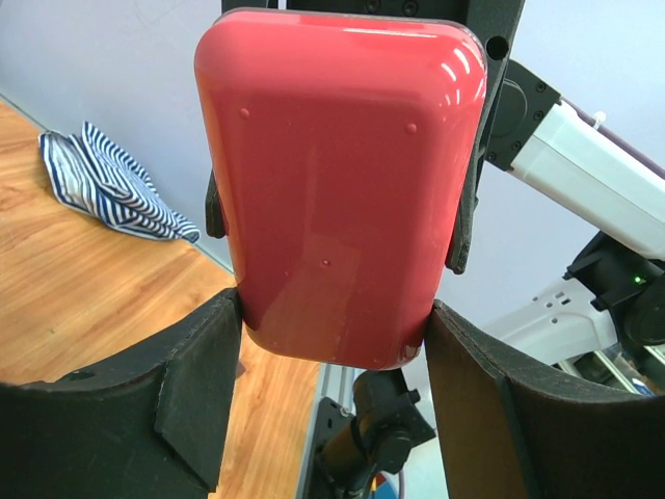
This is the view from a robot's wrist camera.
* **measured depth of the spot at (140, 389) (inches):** 2.7
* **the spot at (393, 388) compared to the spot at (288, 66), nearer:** spot at (288, 66)
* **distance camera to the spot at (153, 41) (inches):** 24.0
